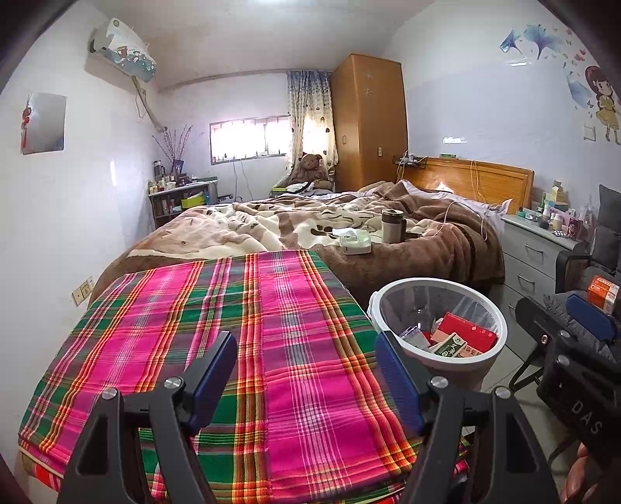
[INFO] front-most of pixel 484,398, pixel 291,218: pixel 484,398
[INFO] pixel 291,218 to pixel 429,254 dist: 59.4 centimetres
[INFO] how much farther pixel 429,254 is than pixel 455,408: 71.8 centimetres
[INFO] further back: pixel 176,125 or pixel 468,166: pixel 176,125
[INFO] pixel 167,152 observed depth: 220.4 centimetres
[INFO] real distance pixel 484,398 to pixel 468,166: 175.7 centimetres
